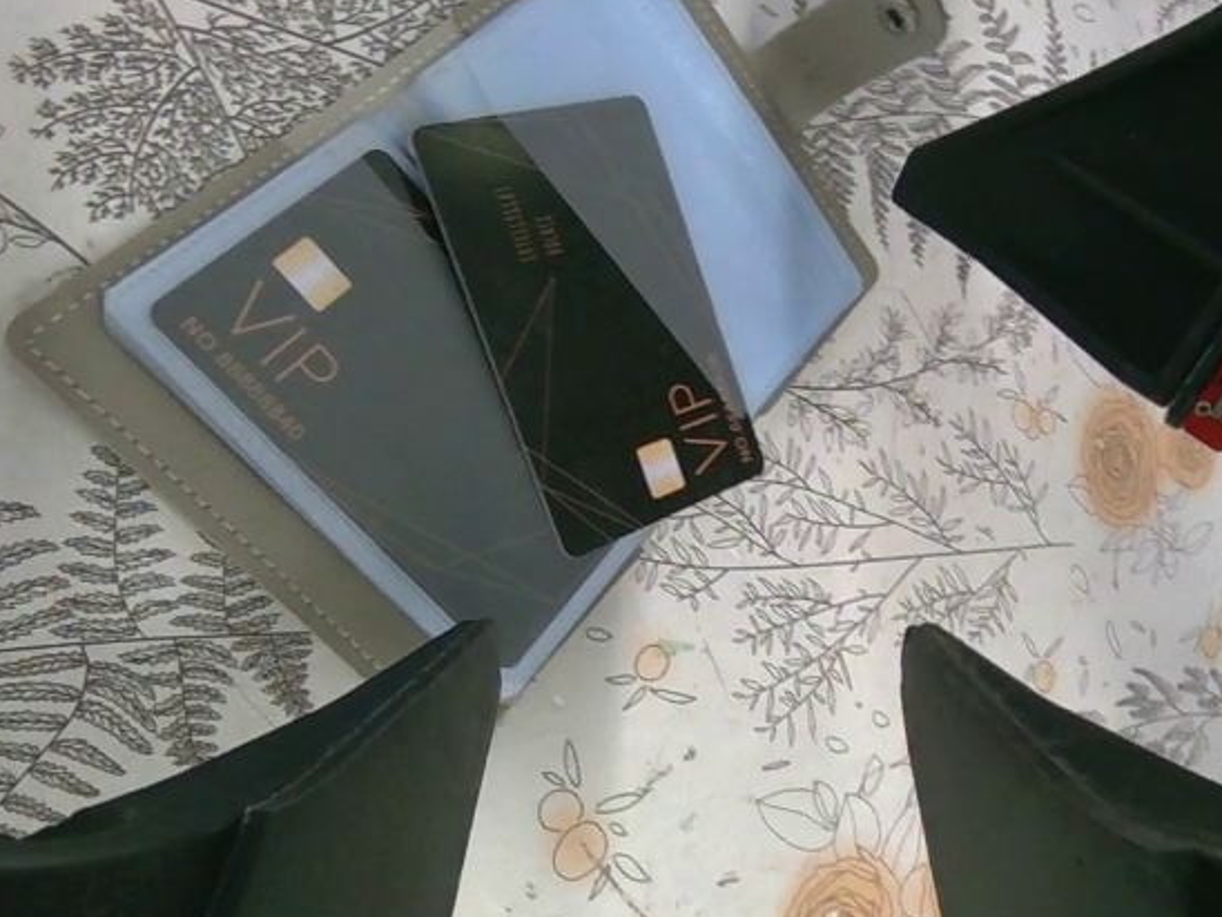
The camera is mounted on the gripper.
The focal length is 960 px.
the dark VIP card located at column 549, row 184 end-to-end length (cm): 8.3
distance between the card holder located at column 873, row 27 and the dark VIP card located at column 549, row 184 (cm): 8.4
